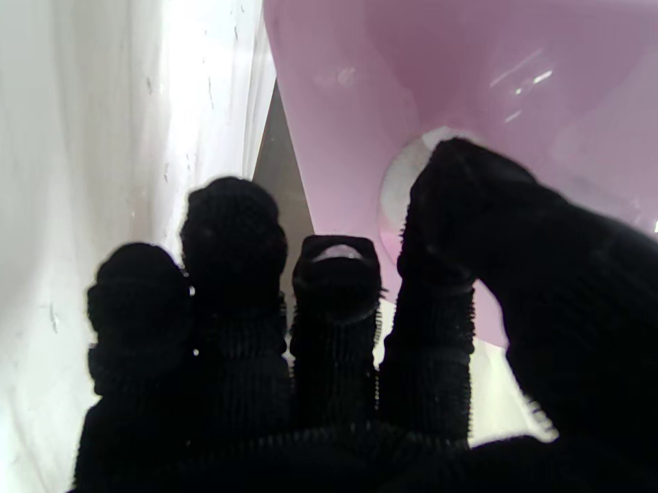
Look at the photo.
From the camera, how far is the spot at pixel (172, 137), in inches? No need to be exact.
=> Close to 10 inches.
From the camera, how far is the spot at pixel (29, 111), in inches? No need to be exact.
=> Close to 5 inches.
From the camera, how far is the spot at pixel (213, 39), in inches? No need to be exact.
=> Close to 11 inches.
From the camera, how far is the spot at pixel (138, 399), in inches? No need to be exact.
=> Close to 3 inches.
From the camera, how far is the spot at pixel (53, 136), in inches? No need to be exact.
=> Close to 6 inches.
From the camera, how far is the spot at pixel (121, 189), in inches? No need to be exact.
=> Close to 8 inches.
